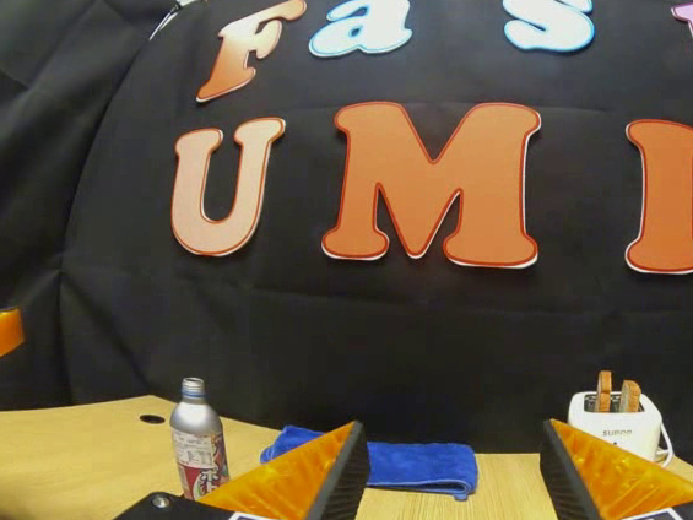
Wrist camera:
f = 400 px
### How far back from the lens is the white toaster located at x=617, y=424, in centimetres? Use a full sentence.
In this image, the depth of the white toaster located at x=617, y=424 is roughly 32.4 centimetres.

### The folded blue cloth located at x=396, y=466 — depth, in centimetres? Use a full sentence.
The estimated depth of the folded blue cloth located at x=396, y=466 from the camera is 54.1 centimetres.

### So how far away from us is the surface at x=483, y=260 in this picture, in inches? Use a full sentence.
Along the camera's viewing axis, the surface at x=483, y=260 is 23.2 inches out.

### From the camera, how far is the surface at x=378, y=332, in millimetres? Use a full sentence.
The z-distance from the camera to the surface at x=378, y=332 is 652 millimetres.

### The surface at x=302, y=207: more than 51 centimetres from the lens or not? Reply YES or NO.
YES

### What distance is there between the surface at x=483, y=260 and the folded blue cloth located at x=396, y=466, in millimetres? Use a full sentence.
From the surface at x=483, y=260 to the folded blue cloth located at x=396, y=466 it is 407 millimetres.

